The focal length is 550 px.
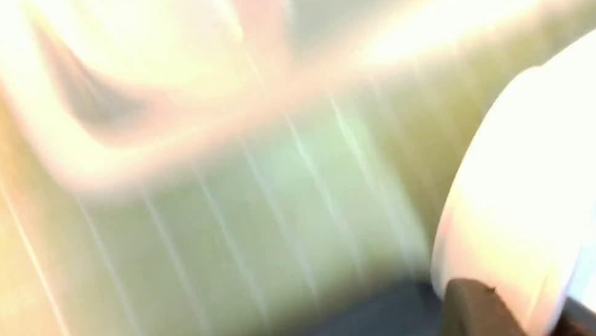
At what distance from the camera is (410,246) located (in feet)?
1.233

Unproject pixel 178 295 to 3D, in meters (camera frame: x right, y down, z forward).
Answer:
(-0.074, 0.079, 0.342)

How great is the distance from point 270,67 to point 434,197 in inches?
5.72

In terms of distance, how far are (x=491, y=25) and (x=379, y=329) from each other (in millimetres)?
243

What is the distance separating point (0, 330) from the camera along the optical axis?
0.326 m

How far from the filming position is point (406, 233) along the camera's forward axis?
0.378 metres

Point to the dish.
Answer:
(524, 190)

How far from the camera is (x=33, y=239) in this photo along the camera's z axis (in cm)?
34.0

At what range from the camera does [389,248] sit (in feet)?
1.225

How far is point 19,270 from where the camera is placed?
33.5 centimetres

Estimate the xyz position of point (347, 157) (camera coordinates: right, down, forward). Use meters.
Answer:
(0.034, -0.007, 0.384)

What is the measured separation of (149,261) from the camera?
0.344 metres

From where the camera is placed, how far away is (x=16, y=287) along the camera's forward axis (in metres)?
0.332

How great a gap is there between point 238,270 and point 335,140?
111mm

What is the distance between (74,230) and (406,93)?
0.243 meters
